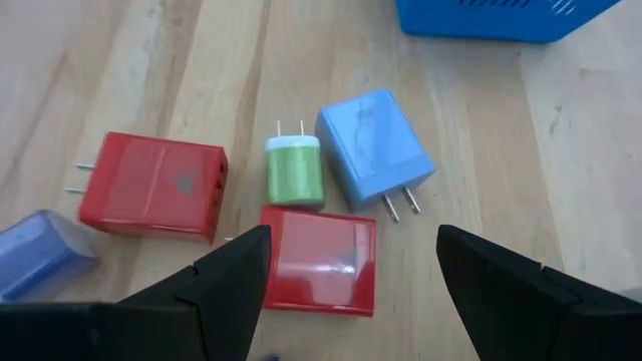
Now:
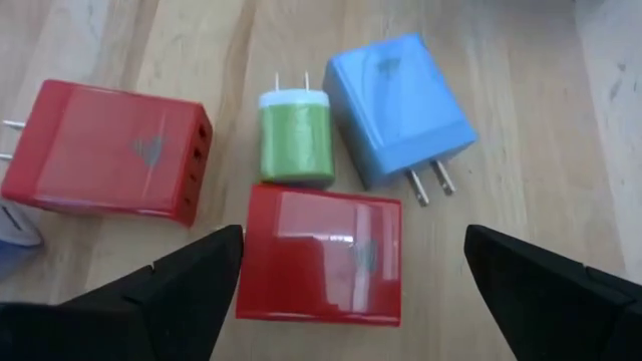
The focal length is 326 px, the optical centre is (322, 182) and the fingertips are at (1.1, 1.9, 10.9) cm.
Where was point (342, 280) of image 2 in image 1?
[331, 280]
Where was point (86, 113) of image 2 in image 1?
[139, 157]
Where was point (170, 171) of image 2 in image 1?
[199, 199]
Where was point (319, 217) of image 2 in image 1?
[314, 233]
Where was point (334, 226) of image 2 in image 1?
[325, 239]
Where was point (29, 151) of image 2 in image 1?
[97, 186]
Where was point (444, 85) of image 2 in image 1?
[409, 129]
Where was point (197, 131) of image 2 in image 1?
[218, 168]
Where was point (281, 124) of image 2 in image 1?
[283, 162]
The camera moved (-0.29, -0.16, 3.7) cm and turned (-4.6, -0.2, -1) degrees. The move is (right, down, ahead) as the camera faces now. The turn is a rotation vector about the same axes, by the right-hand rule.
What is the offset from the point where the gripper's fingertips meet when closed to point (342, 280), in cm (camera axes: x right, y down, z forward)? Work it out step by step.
Match in image 1: (331, 280)
Lens distortion: small
With the camera's turn undone = (331, 280) rotated by (4.6, 0.2, 1) degrees = (330, 252)
Shift in y = 252 − 280 = -28 px
Pixels from centre = 252 − 182 = 70 px
Depth = (focal length × move down − pixels from centre × move ahead) ÷ shift = (326 × (-0.16) − 70 × 3.7) ÷ (-28) = (-52.16 − 259) ÷ (-28) = -311.16 ÷ (-28) = 11.1 cm
Right of the camera = (x − centre x) × depth ÷ focal length = (342 − 322) × 11.1 ÷ 326 = 0.7 cm
Down from the camera = (y − centre y) × depth ÷ focal length = (280 − 182) × 11.1 ÷ 326 = 3.3 cm
Offset = (right, down, depth) − fingertips = (0.7, 3.3, 11.1) − (1.1, 1.9, 10.9) = (-0.4, 1.4, 0.2) cm
Between the fingers? maybe
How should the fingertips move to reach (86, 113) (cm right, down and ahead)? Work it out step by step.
Match in image 1: (139, 157)
Lens distortion: small
With the camera's turn undone = (139, 157) rotated by (4.6, 0.2, 1) degrees = (139, 127)
Shift in x = 139 − 86 = 53 px
Pixels from centre = 139 − 322 = -183 px
Depth = (focal length × move right − pixels from centre × move ahead) ÷ shift = (326 × (-0.29) − (-183) × 3.7) ÷ 53 = (-94.54 − (-677.1)) ÷ 53 = 582.56 ÷ 53 = 11.0 cm
Right of the camera = (x − centre x) × depth ÷ focal length = (86 − 322) × 11.0 ÷ 326 = -8.0 cm
Down from the camera = (y − centre y) × depth ÷ focal length = (113 − 182) × 11.0 ÷ 326 = -2.3 cm
Offset = (right, down, depth) − fingertips = (-8.0, -2.3, 11.0) − (1.1, 1.9, 10.9) = (-9.1, -4.2, 0.1) cm
Between the fingers? no
